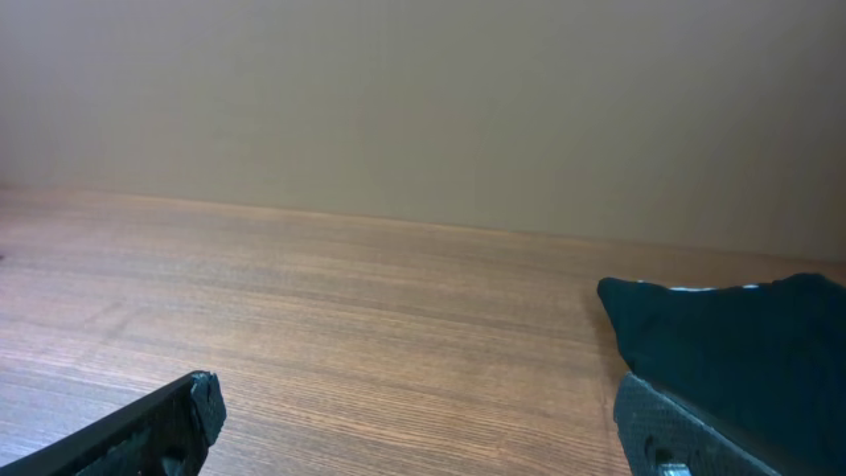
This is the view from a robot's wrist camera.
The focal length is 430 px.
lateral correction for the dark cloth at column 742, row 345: right
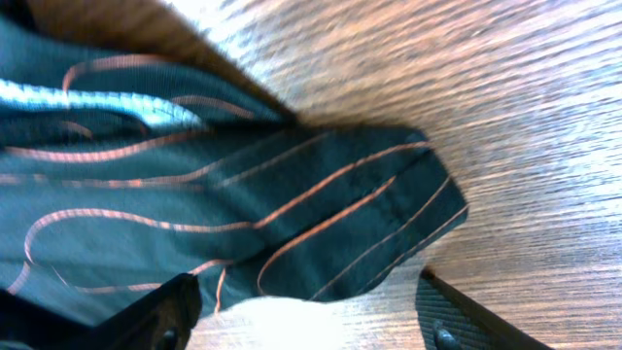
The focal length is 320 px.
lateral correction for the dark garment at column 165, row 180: left
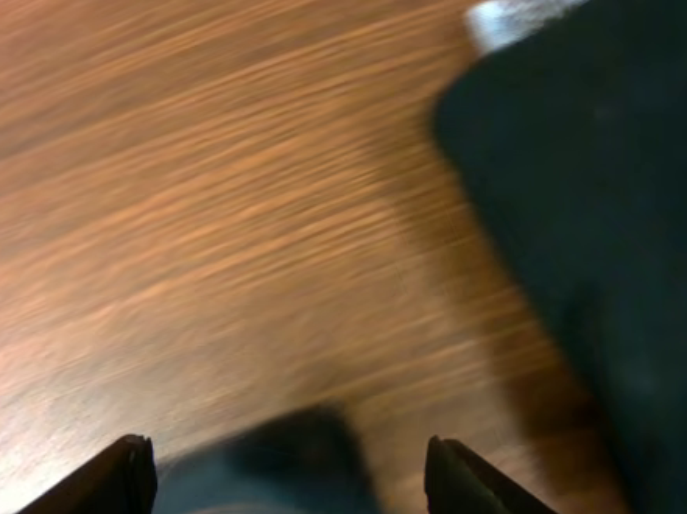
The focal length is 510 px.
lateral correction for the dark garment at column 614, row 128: right
